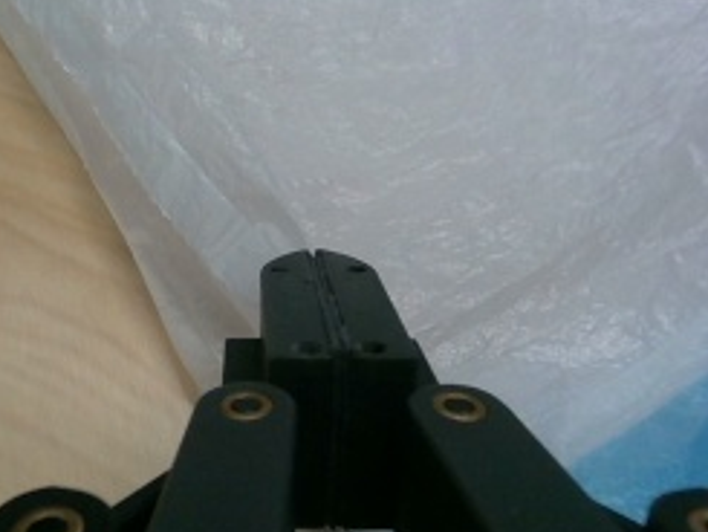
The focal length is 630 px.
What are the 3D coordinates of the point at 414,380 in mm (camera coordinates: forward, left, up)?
(80, -7, -14)

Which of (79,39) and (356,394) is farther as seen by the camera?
(79,39)

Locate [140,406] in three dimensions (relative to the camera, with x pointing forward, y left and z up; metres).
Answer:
(0.113, 0.040, -0.026)

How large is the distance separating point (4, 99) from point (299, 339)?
0.122 metres

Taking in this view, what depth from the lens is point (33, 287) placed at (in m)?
0.123

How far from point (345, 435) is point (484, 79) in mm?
138

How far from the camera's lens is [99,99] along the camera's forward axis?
0.153 metres

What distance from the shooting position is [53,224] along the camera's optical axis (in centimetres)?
13.2

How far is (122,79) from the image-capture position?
15.7 cm

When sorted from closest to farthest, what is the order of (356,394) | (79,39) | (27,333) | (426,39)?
(356,394), (27,333), (79,39), (426,39)

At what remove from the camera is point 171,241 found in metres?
0.123

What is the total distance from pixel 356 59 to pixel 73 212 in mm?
93

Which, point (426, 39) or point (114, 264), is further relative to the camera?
point (426, 39)

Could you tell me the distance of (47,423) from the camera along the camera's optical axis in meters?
0.107

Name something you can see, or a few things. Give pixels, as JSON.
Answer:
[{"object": "white film", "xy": [458, 108]}]

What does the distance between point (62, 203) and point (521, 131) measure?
0.122 meters

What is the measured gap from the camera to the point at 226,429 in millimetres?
65

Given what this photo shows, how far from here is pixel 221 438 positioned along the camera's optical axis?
0.064 metres
